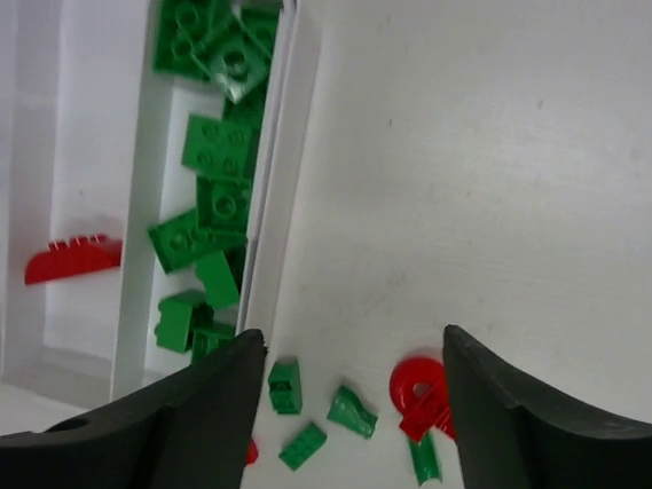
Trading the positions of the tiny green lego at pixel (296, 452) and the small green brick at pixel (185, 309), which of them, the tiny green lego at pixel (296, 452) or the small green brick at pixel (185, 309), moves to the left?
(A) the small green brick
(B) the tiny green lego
B

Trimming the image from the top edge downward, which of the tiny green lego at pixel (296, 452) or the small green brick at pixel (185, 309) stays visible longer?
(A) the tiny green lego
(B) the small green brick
A

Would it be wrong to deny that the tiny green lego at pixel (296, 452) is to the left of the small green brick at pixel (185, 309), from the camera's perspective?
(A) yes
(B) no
B

